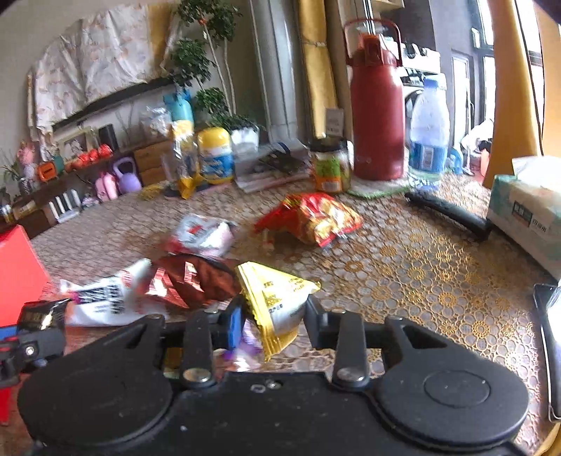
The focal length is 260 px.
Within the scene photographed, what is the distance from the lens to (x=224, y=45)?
1316 millimetres

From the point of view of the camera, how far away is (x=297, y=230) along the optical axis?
28.1 cm

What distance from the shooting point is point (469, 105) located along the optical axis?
5.232 feet

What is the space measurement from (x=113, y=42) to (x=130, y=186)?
101.7 centimetres

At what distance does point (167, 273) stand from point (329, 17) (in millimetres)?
1602

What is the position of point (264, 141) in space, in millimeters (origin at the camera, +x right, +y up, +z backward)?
(-80, 654, -1668)

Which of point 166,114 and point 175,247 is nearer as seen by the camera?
point 175,247

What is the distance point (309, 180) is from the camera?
46.5cm

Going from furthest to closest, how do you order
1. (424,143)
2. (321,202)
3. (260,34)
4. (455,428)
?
(260,34) > (424,143) > (321,202) > (455,428)

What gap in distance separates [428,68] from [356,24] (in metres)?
0.694

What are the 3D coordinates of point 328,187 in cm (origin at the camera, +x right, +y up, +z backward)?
(7.9, 7.9, -39.3)

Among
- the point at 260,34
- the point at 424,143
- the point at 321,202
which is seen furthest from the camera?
the point at 260,34

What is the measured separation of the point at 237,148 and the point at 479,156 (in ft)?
7.082

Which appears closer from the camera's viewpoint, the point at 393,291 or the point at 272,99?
the point at 393,291

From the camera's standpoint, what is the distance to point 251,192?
450mm

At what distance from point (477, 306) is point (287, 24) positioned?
1.654 m

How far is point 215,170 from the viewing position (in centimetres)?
47.7

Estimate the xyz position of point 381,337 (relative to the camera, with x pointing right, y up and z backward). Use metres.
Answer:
(0.038, -0.036, -0.084)

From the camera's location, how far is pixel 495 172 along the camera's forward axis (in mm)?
507

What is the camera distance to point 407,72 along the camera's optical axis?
128.3cm

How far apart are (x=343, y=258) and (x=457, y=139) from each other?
2.293m

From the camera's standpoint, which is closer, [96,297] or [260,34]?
[96,297]

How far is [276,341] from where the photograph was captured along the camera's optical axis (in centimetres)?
11.9
